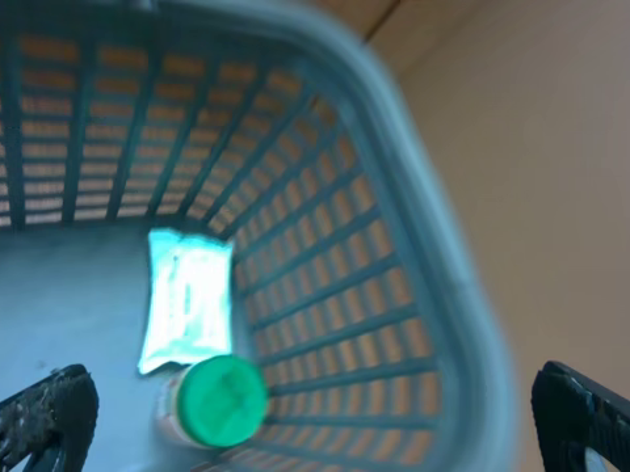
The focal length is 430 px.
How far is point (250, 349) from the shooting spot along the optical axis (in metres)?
0.423

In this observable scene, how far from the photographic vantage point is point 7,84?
235mm

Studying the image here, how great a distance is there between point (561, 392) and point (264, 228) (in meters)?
0.323

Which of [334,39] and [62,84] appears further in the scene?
[334,39]

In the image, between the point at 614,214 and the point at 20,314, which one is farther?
the point at 614,214

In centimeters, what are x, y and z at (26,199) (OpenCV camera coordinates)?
(-22.2, -2.8, 32.6)

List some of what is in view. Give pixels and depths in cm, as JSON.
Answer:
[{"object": "green-capped bottle", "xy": [219, 401], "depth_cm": 32.2}, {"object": "teal packet", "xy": [188, 300], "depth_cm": 39.3}, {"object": "basket", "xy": [399, 160], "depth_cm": 27.9}]

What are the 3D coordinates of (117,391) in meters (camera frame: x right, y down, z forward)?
(-0.167, 0.132, 0.359)

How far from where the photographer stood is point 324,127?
31.1 cm

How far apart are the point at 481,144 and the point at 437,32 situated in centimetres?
17.1

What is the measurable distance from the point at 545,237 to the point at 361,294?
315mm

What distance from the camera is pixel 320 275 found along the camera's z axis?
0.343 metres

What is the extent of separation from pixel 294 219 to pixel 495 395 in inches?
7.83

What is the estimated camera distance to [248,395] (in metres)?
0.334

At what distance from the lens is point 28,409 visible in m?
0.074

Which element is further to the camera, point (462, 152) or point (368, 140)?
point (462, 152)

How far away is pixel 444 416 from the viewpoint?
0.244 metres

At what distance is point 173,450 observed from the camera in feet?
1.191
